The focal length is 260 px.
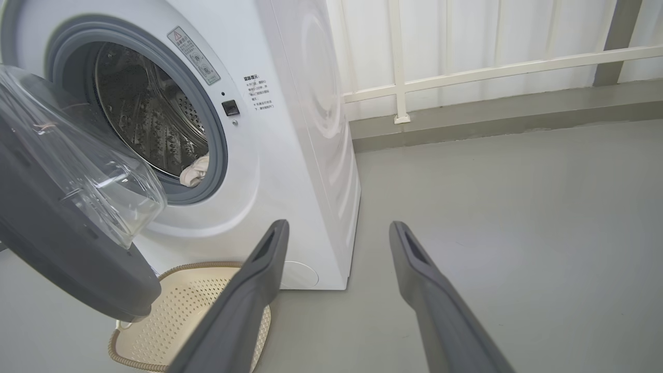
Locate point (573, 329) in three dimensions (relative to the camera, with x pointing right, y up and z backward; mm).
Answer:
(407, -244, -399)

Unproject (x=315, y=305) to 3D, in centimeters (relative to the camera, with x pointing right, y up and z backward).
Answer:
(-3.5, -27.4, -56.6)

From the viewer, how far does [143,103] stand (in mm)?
605

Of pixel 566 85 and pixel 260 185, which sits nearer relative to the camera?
pixel 260 185

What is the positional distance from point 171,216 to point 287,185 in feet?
0.995

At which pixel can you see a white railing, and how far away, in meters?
(466, 76), 0.983 meters

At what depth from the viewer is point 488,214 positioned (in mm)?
672

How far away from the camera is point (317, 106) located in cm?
46.7

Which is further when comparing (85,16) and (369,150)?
(369,150)

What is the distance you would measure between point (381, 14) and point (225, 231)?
946mm

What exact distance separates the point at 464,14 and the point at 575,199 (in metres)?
0.731

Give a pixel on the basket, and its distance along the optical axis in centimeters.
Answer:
[191, 311], 62.2 centimeters

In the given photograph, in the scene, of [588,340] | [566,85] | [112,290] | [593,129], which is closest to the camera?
[112,290]

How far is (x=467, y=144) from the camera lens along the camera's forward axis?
1.001 meters

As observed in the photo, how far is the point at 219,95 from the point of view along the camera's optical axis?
0.368 m

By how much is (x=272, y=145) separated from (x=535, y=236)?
625 mm

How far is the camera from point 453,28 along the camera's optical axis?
0.931m

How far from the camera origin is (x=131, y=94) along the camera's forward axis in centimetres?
56.6

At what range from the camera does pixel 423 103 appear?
1.162 metres
